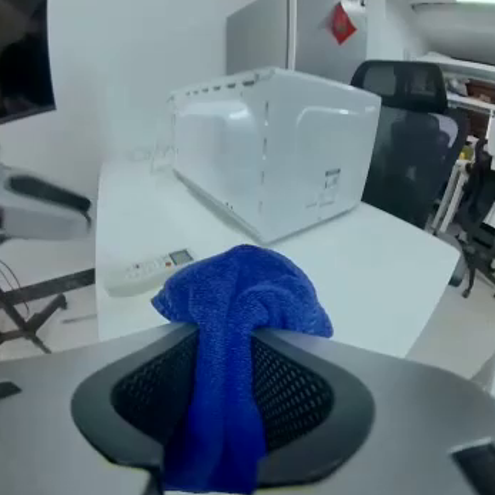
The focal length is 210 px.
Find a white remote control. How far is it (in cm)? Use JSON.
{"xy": [140, 277], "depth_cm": 25.7}
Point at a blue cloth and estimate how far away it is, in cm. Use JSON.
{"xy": [244, 290], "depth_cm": 10.8}
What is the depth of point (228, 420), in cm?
8.1
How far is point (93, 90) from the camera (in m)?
0.826
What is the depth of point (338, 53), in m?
0.720
